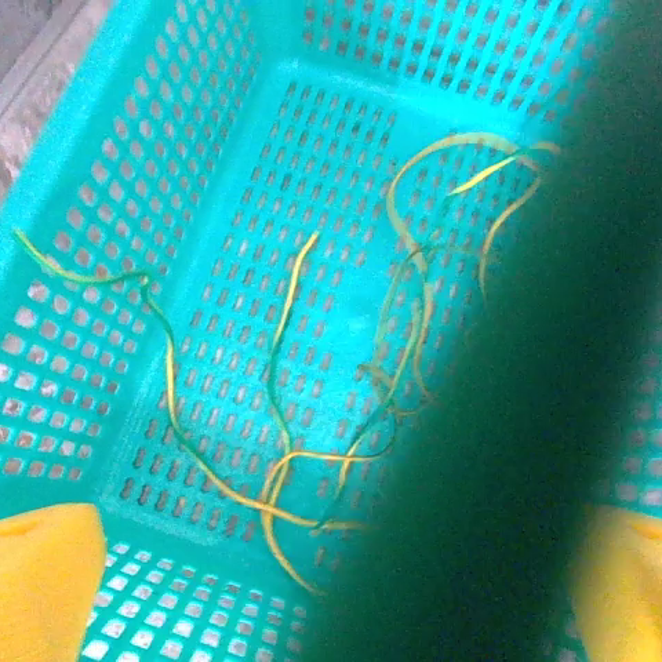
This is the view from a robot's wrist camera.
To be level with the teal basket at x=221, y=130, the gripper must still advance 24.5 cm.
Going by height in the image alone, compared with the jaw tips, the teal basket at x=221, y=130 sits higher.
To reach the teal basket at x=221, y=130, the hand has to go left.
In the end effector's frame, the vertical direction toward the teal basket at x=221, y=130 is up.
